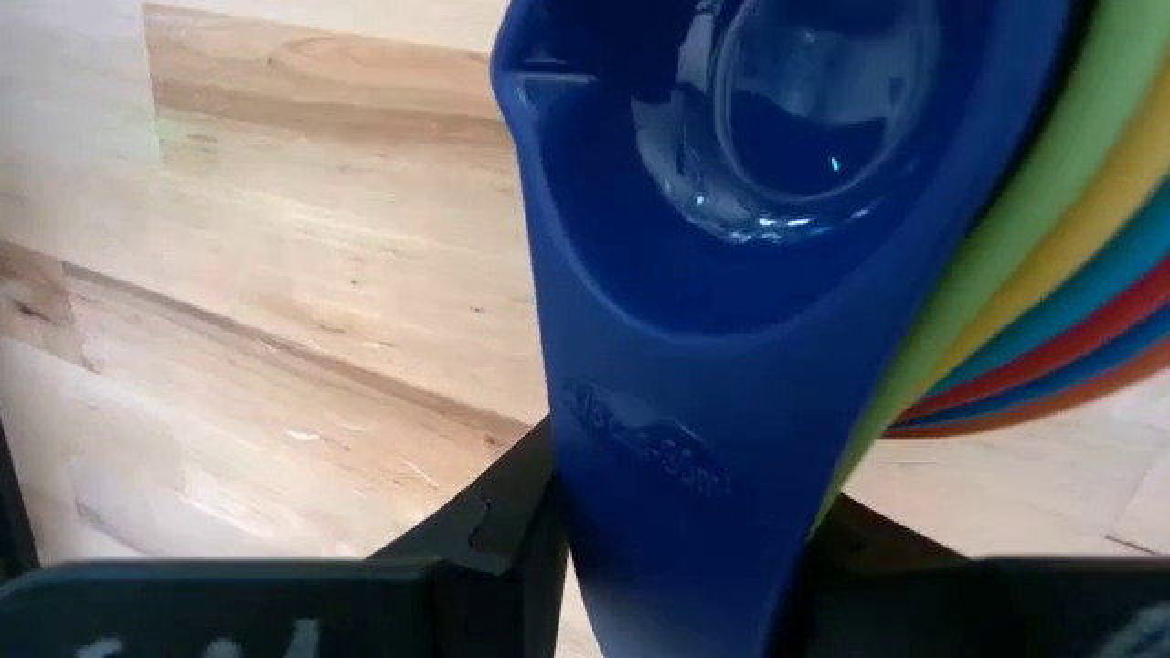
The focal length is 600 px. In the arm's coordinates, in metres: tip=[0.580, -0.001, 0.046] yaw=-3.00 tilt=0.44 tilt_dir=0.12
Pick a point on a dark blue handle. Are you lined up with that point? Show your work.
Dark blue handle: at (659, 457)
Going straight down, the gripper lands at: (693, 358)
Gap right in the picture ≈ 0.014 m (as if seen from straight overhead; perspective puts the point's pixel left of the landing spot)
Gap up in the picture ≈ 0.018 m (as if seen from straight overhead; perspective puts the point's pixel below the landing spot)
Picture right, in the arm's axes = (cos(yaw), sin(yaw)) = (cos(-3.00), sin(-3.00)) = (-0.990, -0.141)
Picture up, in the arm's axes = (-sin(yaw), cos(yaw)) = (0.141, -0.990)
Move = gap right * picture right + gap up * picture up = 0.014 * (-0.990, -0.141) + 0.018 * (0.141, -0.990) = (-0.011, -0.020) m
Goal = tip + move = (0.580, -0.001) + (-0.011, -0.020) = (0.569, -0.021) m
Distance to move = sqrt((-0.011)^2 + (-0.020)^2) = 0.023 m
Lined up (within 0.02 m)? 0.023 >= 0.02, so no
